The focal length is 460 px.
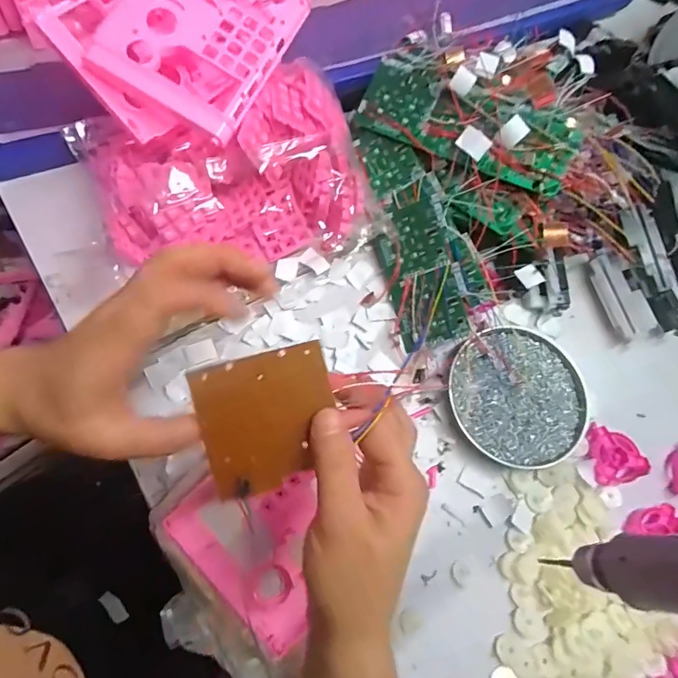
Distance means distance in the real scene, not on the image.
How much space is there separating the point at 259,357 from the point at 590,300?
426mm

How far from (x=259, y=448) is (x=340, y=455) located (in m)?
0.046

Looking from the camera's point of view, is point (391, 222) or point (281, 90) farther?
point (391, 222)

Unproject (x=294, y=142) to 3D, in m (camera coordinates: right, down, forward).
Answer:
(-0.039, -0.173, 0.404)

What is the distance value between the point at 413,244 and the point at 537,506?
275mm

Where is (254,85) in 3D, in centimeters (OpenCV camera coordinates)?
(-7.4, -22.1, 40.1)

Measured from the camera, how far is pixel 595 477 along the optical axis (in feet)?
1.428

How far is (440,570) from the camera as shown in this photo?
1.325 feet

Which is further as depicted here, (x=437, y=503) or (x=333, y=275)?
(x=333, y=275)

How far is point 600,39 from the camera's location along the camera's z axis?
550mm

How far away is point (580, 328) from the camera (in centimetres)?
50.0

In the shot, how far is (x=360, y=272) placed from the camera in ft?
1.602

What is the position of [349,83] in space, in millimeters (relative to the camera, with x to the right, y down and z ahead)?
(12, -303, 545)

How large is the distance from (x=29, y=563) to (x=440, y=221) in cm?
54.1

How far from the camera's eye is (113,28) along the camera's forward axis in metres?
0.375

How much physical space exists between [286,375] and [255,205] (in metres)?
0.268

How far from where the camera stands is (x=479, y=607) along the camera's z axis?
1.297ft

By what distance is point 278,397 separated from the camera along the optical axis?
0.243 m

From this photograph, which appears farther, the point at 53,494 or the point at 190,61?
the point at 53,494

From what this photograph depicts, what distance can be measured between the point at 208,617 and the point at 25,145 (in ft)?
1.564

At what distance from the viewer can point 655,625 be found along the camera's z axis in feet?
1.283
